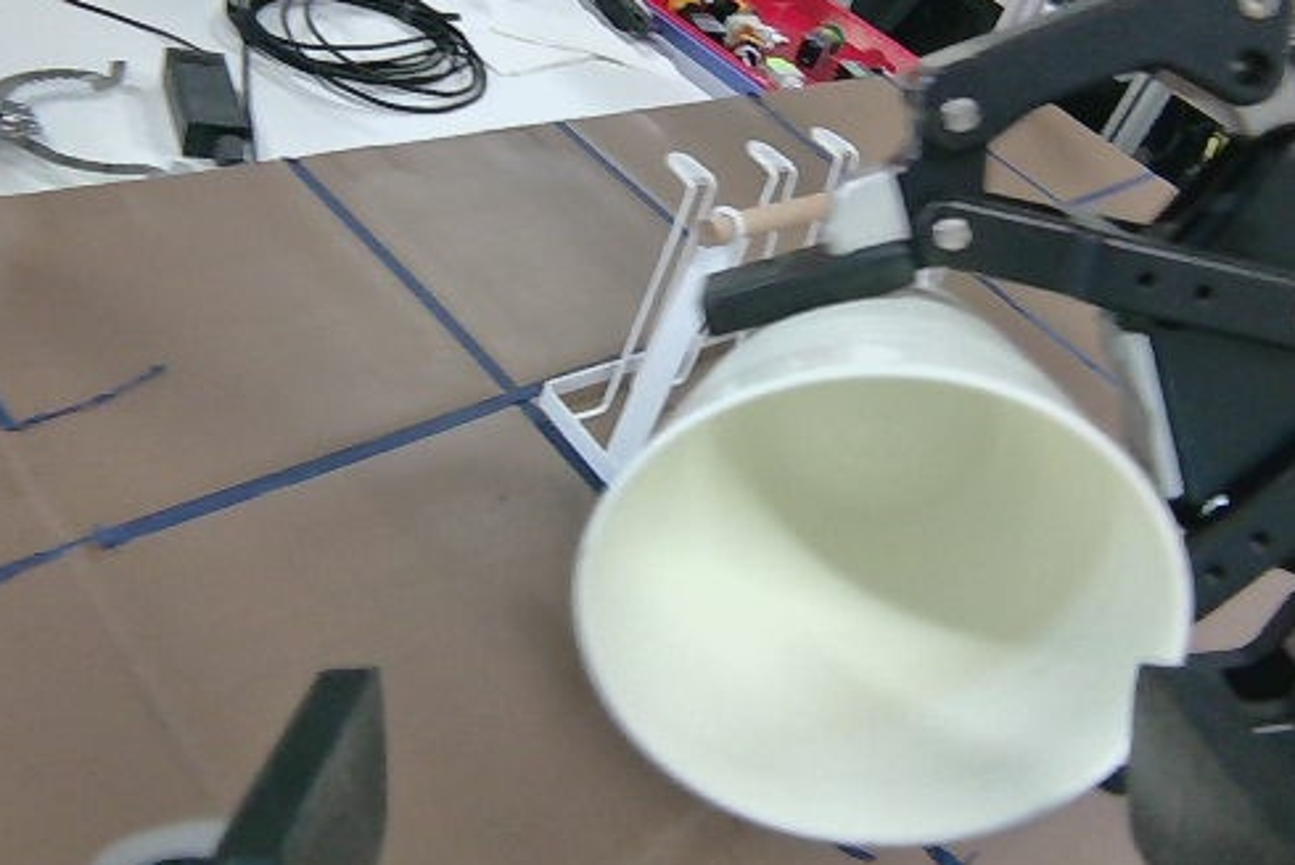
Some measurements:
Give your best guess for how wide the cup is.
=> Close to 89 millimeters.
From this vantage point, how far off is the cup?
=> Somewhere near 232 millimeters.
